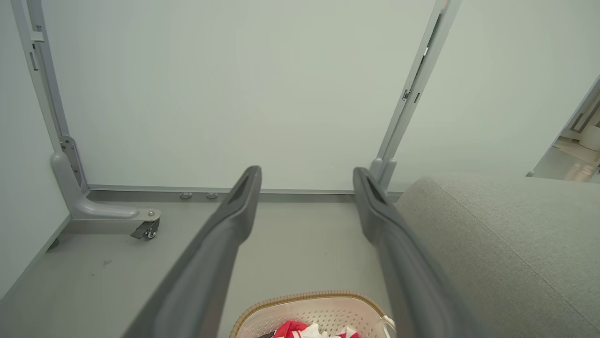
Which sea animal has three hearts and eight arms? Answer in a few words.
An octopus
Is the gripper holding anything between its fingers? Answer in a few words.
No, nothing
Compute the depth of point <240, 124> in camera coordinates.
66.5 cm
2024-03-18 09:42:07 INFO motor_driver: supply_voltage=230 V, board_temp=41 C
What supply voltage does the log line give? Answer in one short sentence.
The supply voltage is 230 V.
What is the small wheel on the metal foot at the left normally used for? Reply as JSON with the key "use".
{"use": "letting the stand or panel roll along the floor"}
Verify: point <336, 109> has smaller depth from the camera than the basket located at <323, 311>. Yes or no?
No
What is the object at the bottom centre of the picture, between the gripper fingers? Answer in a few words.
A basket with items inside
